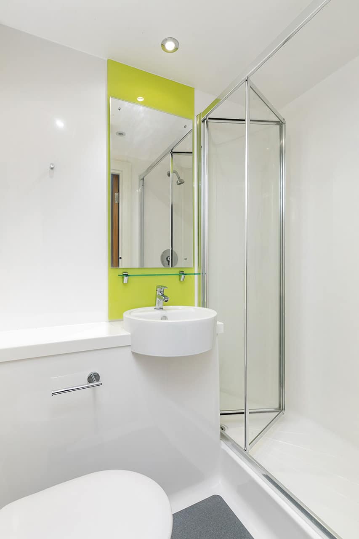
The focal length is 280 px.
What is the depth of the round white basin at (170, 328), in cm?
119.8
